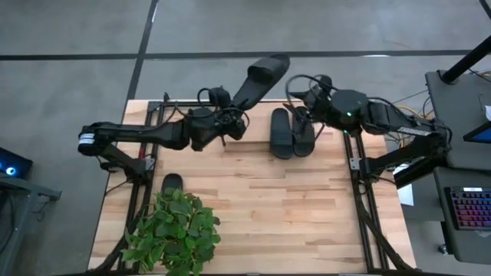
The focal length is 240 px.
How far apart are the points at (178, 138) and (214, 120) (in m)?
0.109
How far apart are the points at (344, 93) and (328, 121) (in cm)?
9.7
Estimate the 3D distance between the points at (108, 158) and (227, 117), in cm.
42.0
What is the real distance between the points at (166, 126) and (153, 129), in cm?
3.8
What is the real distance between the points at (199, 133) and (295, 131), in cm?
24.8
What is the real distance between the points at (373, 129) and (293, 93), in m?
0.237
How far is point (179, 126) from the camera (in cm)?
67.3
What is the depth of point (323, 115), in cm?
62.6
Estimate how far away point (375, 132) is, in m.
0.580
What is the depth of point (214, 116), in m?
0.692
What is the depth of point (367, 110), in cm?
58.1
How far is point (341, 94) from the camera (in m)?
0.554
